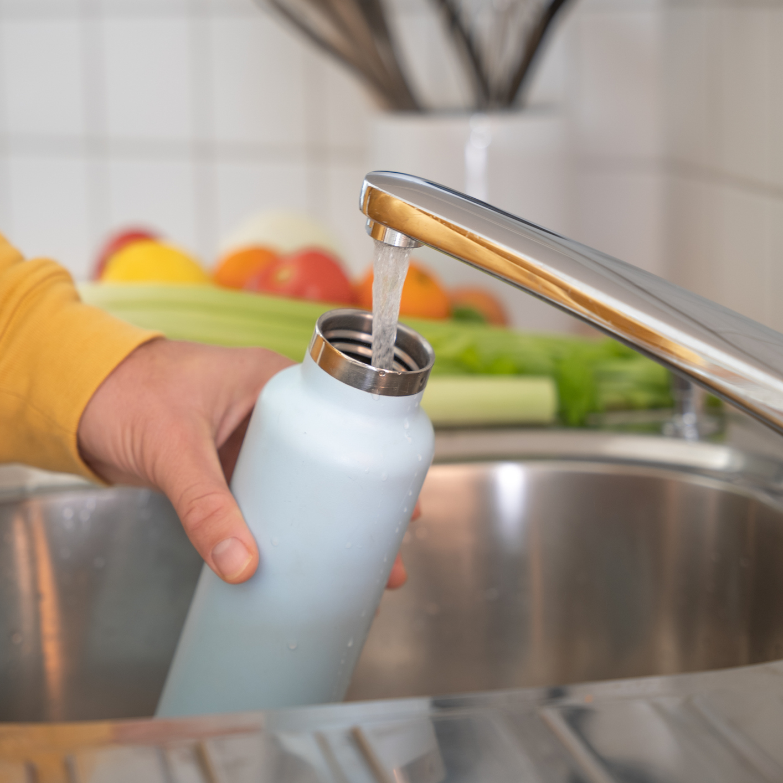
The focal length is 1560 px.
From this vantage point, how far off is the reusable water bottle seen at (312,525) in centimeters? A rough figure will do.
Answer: The reusable water bottle seen at (312,525) sits about 64 cm away.
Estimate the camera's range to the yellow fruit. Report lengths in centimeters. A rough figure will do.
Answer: That's 108 cm.
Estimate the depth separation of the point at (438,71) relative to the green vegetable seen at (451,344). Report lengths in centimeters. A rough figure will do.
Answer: 40 cm, approximately.
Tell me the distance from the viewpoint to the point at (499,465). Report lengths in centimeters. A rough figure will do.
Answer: 87 cm or so.
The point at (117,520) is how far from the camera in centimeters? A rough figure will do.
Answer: 85 cm or so.
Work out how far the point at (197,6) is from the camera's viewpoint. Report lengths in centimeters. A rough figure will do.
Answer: Around 145 cm.
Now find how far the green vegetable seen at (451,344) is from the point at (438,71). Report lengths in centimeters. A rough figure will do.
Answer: Best guess: 47 cm.
